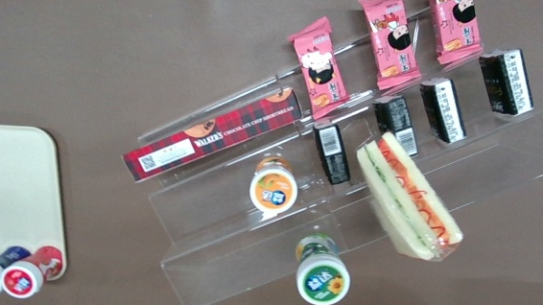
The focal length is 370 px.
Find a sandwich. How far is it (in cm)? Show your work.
Pixel: (413, 216)
Endpoints: (364, 145), (441, 258)
Size in pixels = √((441 − 364)² + (258 − 145)²) = 137 px
Physical size ≈ 15.1 cm
Distance from the camera = focal length × physical size / size in pixels = 370 × 15.1 / 137 = 40.8 cm
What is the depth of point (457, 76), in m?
0.557
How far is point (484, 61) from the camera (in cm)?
45.0
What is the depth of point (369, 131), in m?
0.568
